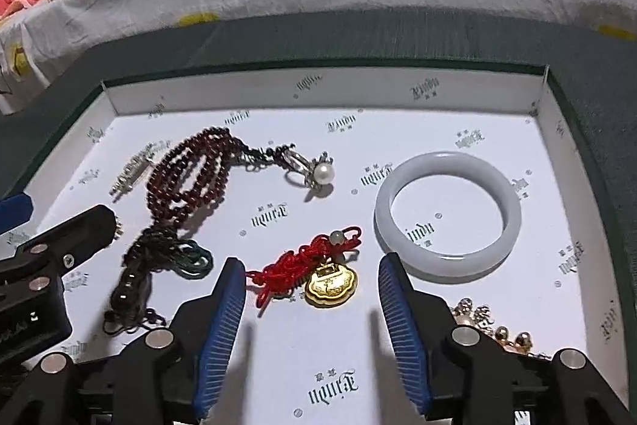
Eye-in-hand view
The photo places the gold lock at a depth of 15 cm.
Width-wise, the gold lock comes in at 2 cm.
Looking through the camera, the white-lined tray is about 12 cm away.
